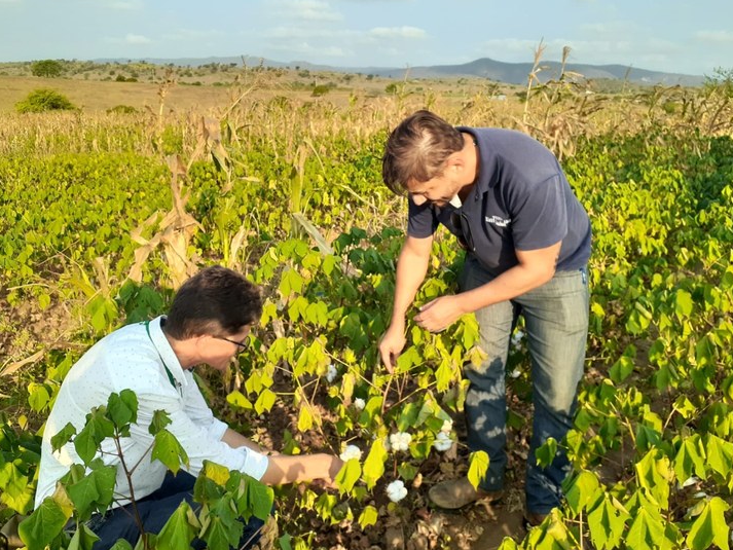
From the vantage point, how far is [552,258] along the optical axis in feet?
7.11

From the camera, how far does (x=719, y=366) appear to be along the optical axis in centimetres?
279

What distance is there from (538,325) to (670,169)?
19.2ft

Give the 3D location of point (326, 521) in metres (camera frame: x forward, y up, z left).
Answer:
(2.72, -1.07, 0.17)

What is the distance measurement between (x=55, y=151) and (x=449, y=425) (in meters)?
14.9

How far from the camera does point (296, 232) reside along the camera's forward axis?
363cm

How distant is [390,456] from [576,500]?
171 cm

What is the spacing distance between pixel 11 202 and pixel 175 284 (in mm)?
4574

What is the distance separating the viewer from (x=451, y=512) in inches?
110

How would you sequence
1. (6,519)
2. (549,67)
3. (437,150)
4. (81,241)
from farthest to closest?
(549,67) → (81,241) → (6,519) → (437,150)

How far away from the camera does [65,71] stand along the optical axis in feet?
228

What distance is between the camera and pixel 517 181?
2.12 metres

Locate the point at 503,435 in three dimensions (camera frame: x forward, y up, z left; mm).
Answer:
(2727, -699, -596)

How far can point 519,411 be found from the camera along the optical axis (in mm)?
3531

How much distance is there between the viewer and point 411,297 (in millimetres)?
2604

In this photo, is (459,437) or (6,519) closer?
(6,519)

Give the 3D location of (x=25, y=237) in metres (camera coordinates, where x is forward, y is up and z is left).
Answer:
(5.08, 0.30, 2.75)

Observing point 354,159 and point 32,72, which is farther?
point 32,72

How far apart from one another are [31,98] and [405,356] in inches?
1337

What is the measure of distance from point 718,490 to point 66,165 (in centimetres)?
977

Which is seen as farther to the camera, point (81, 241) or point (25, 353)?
point (81, 241)

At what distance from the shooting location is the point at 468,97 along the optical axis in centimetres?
1134

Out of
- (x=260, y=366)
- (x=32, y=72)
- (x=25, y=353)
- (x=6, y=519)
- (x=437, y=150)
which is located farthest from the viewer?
(x=32, y=72)
